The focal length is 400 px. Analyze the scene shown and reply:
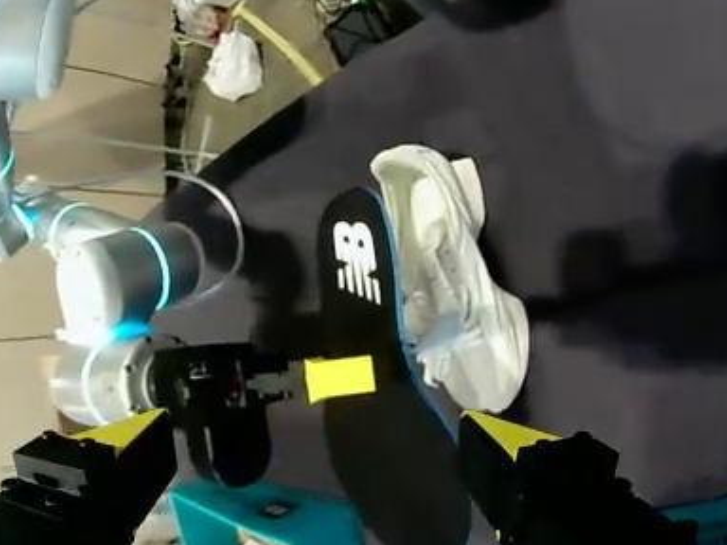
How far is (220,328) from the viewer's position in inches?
28.97

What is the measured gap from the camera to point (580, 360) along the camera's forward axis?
1.214ft

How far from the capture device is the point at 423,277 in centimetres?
39.3

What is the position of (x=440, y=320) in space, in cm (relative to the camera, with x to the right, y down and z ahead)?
(6.2, 3.9, 31.7)

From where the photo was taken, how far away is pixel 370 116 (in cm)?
52.1

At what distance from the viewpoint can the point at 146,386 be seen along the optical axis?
28.9 cm

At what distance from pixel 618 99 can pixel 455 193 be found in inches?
8.49

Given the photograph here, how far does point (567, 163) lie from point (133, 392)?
1.541ft

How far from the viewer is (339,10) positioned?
3.455 ft

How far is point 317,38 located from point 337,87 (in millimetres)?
1315

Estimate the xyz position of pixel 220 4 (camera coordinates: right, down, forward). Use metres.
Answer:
(-0.831, -1.659, 1.946)

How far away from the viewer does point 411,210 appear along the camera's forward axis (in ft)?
1.457

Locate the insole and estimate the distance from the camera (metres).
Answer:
[379,445], 0.235 metres

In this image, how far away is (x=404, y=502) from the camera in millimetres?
228

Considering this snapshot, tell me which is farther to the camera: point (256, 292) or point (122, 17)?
point (122, 17)

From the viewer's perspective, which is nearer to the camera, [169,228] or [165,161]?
[169,228]

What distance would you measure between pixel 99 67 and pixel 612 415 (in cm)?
281.2

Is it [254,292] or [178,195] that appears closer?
[254,292]
